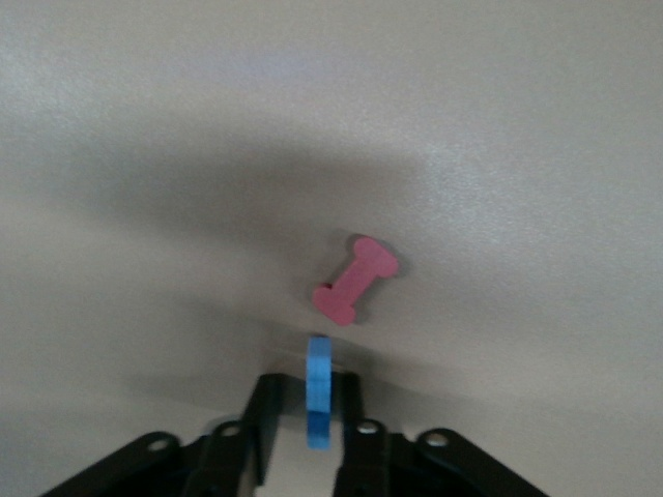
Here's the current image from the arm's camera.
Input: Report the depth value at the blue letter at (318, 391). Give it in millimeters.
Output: I'd say 133 mm.
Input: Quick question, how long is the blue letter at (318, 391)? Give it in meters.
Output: Around 0.04 m long.
